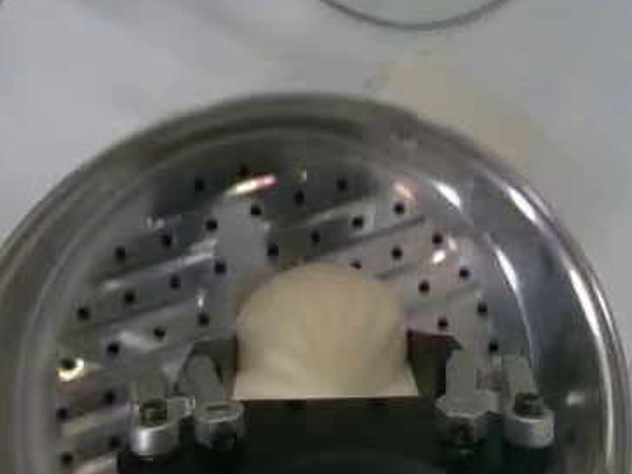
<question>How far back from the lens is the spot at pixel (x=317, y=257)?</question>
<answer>31.2 cm</answer>
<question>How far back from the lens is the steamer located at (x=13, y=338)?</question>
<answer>26.7 cm</answer>
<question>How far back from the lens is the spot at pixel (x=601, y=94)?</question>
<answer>49.8 cm</answer>
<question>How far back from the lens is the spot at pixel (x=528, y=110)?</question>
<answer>48.9 cm</answer>
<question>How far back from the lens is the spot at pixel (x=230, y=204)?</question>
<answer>30.5 cm</answer>
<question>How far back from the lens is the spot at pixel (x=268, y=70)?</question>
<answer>45.8 cm</answer>
